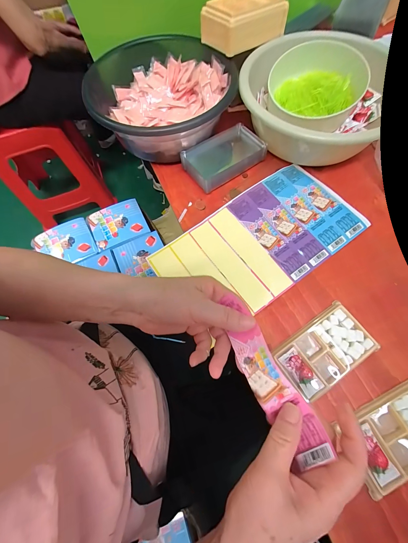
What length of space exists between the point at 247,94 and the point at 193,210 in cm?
21.0

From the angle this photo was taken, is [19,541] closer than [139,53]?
Yes

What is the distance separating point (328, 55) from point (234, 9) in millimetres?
195

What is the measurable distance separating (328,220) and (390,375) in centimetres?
24.1

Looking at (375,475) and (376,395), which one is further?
(376,395)

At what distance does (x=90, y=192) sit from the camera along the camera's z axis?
3.599 feet

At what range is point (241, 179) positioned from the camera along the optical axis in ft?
1.47

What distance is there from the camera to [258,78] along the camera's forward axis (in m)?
0.45

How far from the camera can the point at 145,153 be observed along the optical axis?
0.44m

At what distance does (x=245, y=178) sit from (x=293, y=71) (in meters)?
0.24

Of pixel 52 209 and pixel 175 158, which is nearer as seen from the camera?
pixel 175 158

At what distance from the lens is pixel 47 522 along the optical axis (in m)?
0.15

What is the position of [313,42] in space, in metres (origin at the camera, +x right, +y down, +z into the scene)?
(0.197, -0.414, 0.425)

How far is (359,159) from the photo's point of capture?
17.05 inches

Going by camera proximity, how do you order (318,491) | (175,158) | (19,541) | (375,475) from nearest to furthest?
(19,541)
(318,491)
(375,475)
(175,158)

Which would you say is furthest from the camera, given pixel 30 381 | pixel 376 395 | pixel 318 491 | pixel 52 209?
pixel 52 209

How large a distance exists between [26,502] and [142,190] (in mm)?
1322

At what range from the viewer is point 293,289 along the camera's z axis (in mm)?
361

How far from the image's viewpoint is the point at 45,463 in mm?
155

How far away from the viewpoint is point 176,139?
40.0 cm

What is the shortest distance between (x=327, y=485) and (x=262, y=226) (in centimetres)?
31.8

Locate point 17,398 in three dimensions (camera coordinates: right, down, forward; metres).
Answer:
(-0.141, 0.096, 0.178)

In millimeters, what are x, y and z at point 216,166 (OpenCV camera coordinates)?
(26, -219, 488)
